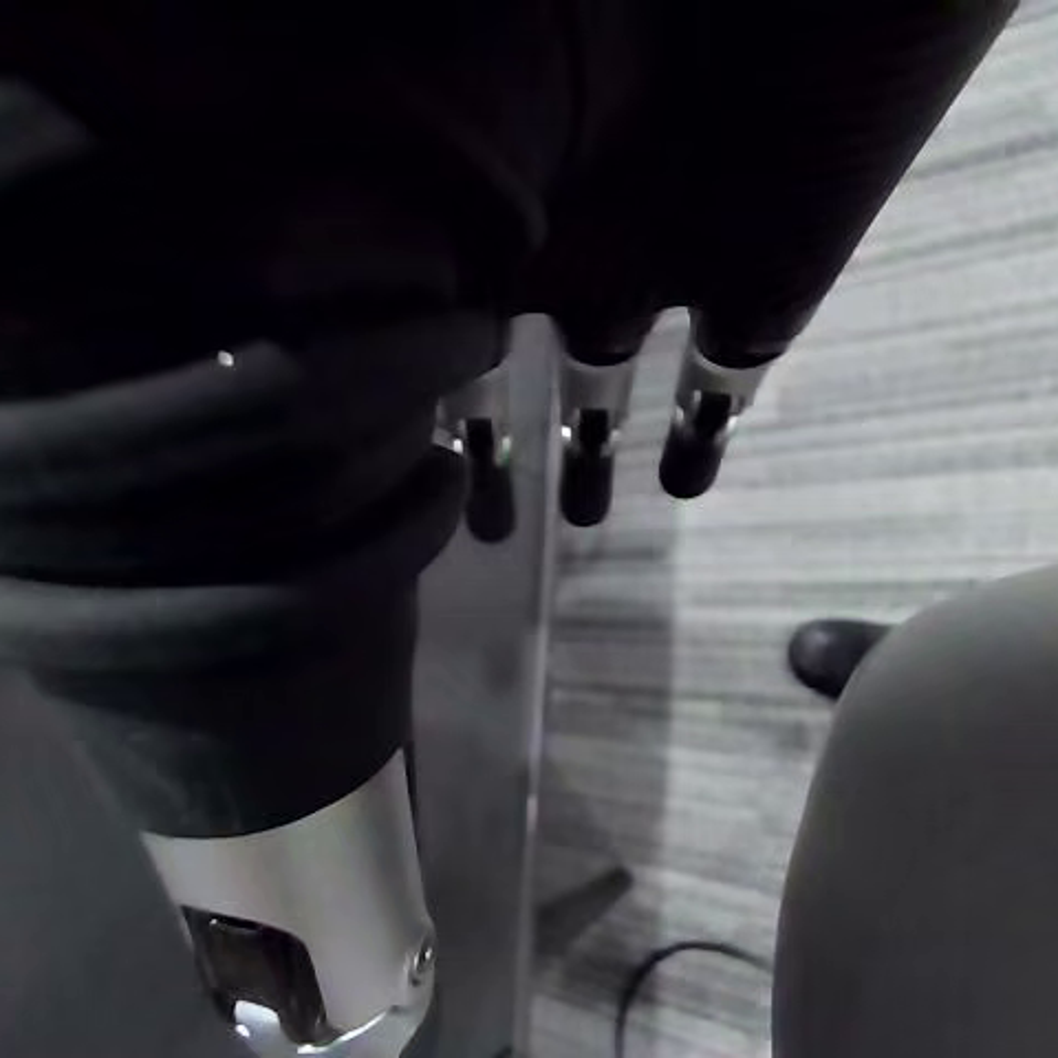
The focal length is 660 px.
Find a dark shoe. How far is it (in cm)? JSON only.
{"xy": [827, 649], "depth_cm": 55.5}
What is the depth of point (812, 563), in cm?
58.5
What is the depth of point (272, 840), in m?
0.071
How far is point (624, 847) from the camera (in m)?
0.632
